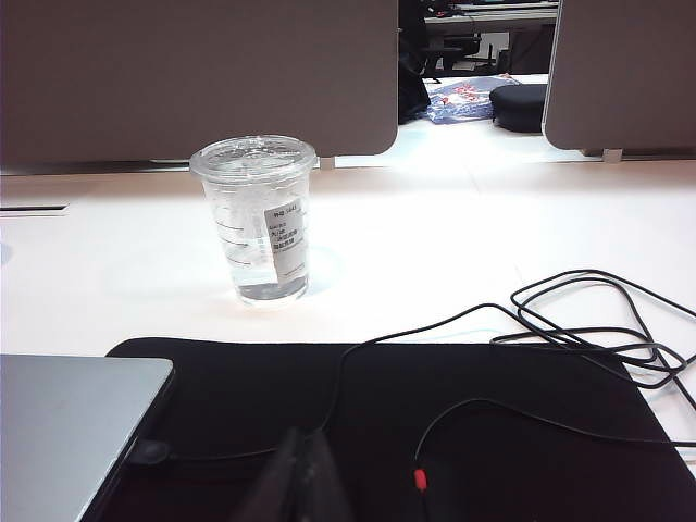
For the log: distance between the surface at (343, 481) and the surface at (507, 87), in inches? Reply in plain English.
The direct distance between the surface at (343, 481) and the surface at (507, 87) works out to 32.1 inches.

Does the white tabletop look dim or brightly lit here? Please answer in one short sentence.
The white tabletop looks brightly lit.

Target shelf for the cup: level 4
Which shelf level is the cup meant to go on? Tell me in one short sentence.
The cup is meant to go on level 4.

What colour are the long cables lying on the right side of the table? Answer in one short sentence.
The long cables are black.

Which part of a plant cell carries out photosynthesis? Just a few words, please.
The chloroplast

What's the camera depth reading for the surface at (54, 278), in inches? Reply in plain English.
Measured from the camera, the surface at (54, 278) is 18.4 inches away.

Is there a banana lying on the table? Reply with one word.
No

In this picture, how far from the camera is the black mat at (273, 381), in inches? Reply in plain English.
From where the picture was taken, the black mat at (273, 381) is about 12.7 inches away.

